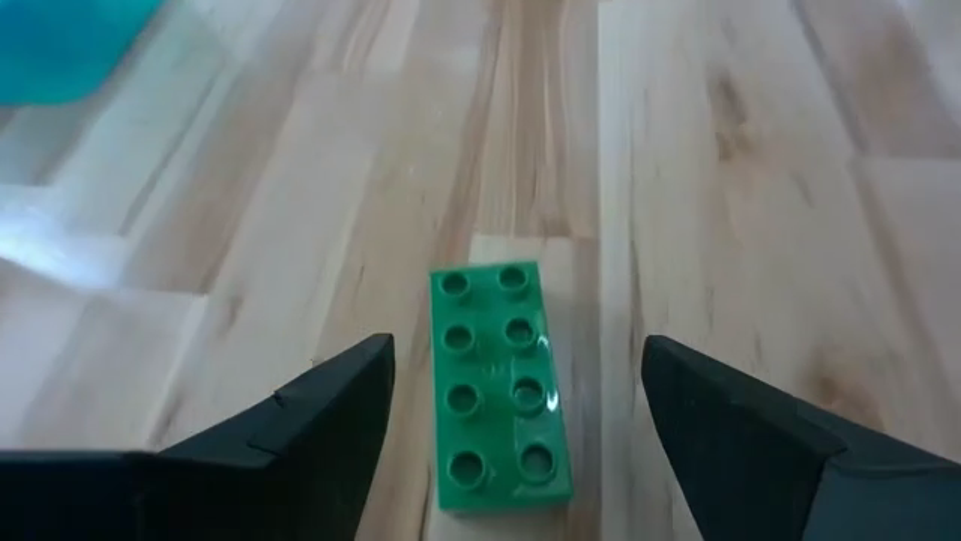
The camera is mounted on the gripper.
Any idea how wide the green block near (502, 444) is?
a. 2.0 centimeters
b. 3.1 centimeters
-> b. 3.1 centimeters
